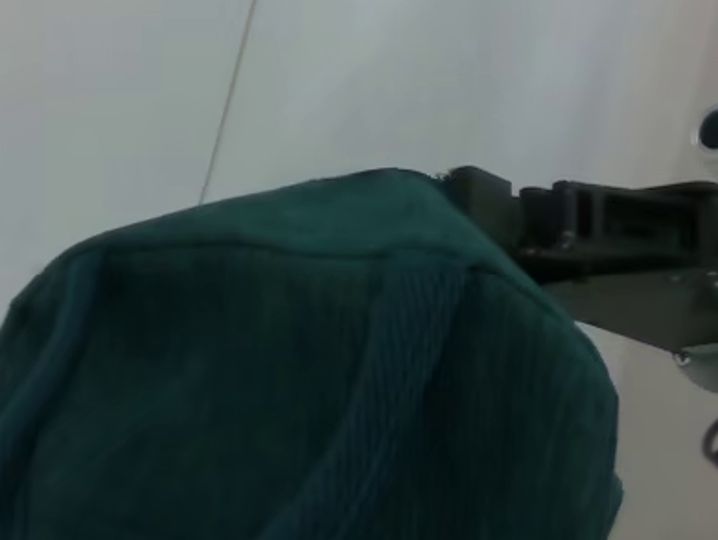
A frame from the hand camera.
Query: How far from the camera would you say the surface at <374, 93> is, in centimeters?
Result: ~80.0 centimetres
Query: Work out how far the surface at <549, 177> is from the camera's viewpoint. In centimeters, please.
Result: ~114.6 centimetres
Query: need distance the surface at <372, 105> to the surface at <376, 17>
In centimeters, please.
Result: ~6.2 centimetres
